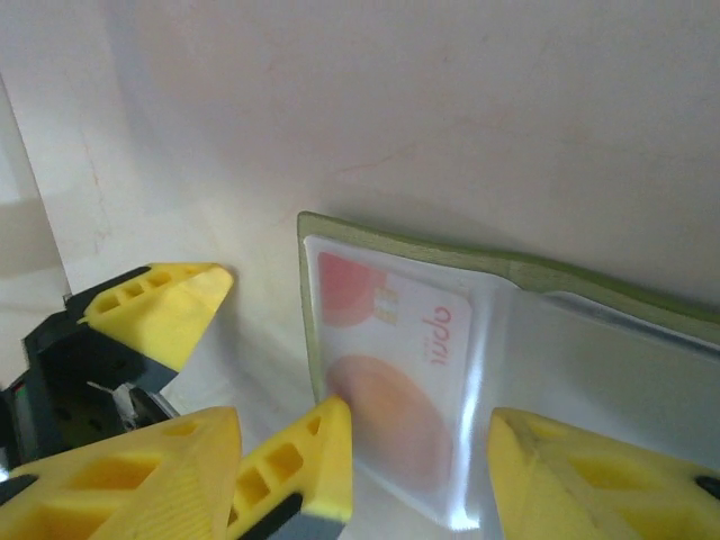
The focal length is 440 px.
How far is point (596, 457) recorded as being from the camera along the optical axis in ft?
0.233

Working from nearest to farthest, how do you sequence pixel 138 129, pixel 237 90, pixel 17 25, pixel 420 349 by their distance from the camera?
pixel 420 349
pixel 237 90
pixel 138 129
pixel 17 25

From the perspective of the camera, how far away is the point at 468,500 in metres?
0.141

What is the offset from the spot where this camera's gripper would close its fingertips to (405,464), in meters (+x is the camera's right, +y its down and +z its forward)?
(0.015, 0.033, 0.058)

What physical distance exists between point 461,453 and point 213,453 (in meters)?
0.081

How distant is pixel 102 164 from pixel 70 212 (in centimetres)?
14.7

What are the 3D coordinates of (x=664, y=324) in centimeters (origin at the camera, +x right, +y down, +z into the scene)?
(6.6, 1.2, 9.4)

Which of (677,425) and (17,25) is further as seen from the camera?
(17,25)

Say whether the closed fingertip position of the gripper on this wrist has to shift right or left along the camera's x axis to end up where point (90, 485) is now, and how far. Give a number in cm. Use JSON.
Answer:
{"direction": "left", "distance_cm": 4.2}

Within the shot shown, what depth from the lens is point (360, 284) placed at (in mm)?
138

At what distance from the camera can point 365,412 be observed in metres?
0.158

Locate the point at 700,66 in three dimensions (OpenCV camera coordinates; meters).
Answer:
(0.060, -0.036, 0.077)

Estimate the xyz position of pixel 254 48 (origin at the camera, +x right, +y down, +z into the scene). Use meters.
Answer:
(-0.037, -0.079, 0.157)

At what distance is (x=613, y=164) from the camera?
91mm

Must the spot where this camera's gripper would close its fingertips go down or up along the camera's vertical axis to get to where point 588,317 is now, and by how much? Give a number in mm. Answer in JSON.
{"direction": "up", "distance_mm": 22}

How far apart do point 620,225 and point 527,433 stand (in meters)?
0.050

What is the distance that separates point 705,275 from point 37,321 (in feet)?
2.229

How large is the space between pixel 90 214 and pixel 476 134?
1.203 ft

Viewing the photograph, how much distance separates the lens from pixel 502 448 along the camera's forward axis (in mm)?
86

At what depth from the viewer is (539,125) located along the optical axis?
3.91 inches

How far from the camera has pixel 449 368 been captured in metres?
0.124

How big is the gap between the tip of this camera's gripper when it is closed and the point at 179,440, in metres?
0.037

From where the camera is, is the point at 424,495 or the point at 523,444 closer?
the point at 523,444

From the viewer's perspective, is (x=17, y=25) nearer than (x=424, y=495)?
No

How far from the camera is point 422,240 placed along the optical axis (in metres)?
0.129

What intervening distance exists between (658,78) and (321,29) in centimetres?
9.3

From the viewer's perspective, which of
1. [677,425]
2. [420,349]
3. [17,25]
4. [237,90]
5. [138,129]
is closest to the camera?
[677,425]
